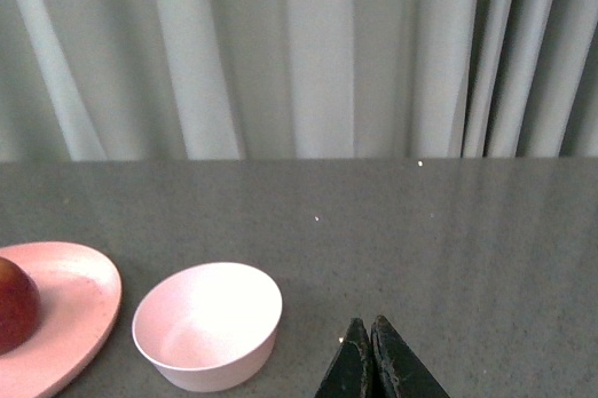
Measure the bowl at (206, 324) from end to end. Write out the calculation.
True size ≈ 12.0 cm
Endpoints: (161, 373), (262, 272)
Apparent size = √((262 - 161)² + (373 - 272)²) = 143 px
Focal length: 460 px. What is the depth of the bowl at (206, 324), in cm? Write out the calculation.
Distance from the camera = focal length · true size / apparent size = 460 · 12.0 / 143 = 38.6 cm
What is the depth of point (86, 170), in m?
0.69
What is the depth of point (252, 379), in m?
0.37
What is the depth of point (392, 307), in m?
0.43
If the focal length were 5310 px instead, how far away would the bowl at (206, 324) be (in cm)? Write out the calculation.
Distance from the camera = focal length · true size / apparent size = 5310 · 12.0 / 143 = 445.6 cm
